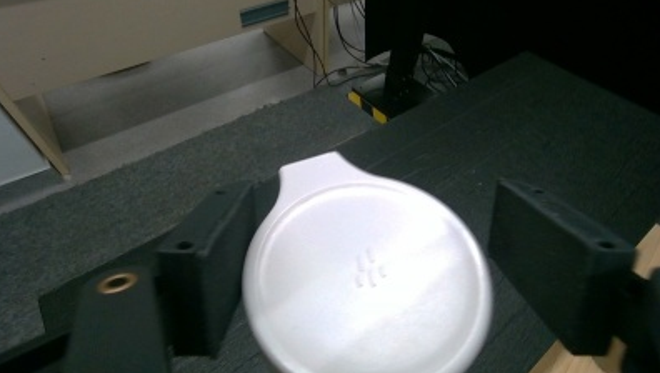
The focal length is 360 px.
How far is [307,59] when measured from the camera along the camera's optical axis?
76.16 inches

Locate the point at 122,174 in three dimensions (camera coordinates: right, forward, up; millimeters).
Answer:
(-853, 1495, 52)

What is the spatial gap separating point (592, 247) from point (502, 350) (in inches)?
7.41

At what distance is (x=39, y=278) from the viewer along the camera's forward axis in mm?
1199

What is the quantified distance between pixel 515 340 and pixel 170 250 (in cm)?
23.2

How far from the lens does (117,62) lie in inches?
50.74

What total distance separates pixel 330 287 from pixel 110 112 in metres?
1.97

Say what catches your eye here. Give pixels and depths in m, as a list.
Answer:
- white flip lid [365, 273]: 0.080 m
- shelf [522, 132]: 0.352 m

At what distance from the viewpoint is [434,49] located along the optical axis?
5.139 feet

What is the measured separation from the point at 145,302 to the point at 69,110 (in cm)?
207.7

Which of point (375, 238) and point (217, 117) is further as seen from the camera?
point (217, 117)

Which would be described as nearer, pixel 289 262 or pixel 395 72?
pixel 289 262

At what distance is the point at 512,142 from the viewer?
34.3cm

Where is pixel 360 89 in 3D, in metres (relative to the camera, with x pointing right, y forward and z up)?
(0.152, 1.769, 0.478)

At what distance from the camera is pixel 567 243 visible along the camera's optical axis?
73mm

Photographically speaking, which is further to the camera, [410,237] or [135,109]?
[135,109]

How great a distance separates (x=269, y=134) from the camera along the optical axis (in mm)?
1675

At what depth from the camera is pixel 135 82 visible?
1872 mm
